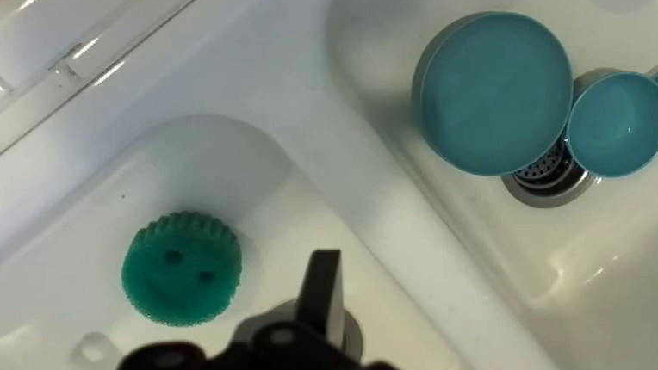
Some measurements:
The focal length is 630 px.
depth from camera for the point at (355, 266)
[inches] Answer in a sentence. The camera sees the point at (355, 266) at a depth of 24.6 inches.
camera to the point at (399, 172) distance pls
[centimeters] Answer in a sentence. The camera is separated from the point at (399, 172) by 42.7 centimeters.
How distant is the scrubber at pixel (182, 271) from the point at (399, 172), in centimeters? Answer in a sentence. From the point at (399, 172) to the scrubber at pixel (182, 271) it is 23.7 centimeters.
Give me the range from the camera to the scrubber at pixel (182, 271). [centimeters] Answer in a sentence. From the viewpoint of this photo, the scrubber at pixel (182, 271) is 56.4 centimeters away.
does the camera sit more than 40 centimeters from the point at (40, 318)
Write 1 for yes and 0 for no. 1
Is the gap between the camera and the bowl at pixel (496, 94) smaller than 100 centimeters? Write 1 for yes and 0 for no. 1
